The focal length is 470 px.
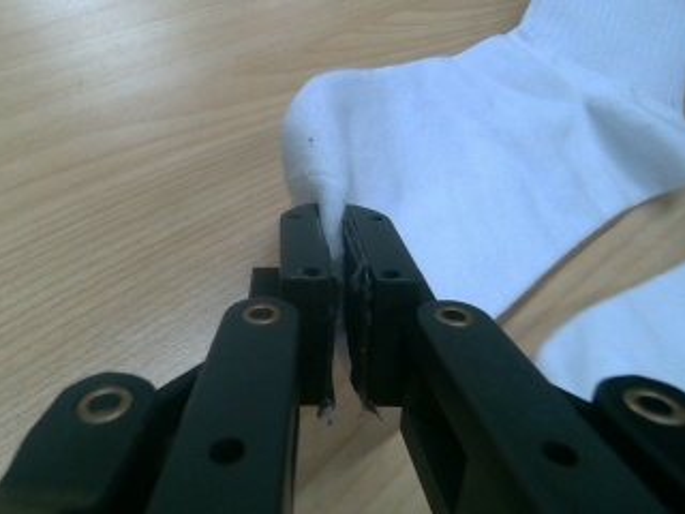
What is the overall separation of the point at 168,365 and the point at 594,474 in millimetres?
107

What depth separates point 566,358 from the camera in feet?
0.474

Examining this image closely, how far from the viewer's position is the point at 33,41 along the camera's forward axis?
175 millimetres

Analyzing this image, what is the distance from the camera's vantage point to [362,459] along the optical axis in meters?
0.124

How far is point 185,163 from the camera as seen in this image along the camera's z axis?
0.524 ft

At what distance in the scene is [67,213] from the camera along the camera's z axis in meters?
0.142

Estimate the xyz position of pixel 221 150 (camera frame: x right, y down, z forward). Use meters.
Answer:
(-0.044, -0.038, 0.165)

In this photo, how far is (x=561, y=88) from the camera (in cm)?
19.2

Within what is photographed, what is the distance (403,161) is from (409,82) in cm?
3.4

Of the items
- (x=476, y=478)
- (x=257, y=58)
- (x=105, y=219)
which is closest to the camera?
(x=476, y=478)

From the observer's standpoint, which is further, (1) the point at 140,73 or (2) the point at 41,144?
(1) the point at 140,73

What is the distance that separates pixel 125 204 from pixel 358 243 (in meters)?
0.092

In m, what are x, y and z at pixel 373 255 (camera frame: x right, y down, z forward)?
(0.006, 0.000, 0.089)

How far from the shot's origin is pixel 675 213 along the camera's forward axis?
7.48 inches

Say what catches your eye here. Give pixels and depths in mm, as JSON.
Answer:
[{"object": "sock", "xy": [510, 138], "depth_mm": 174}]

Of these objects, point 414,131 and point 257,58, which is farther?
point 257,58

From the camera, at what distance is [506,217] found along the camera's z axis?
0.159 metres

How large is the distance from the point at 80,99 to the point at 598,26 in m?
0.218
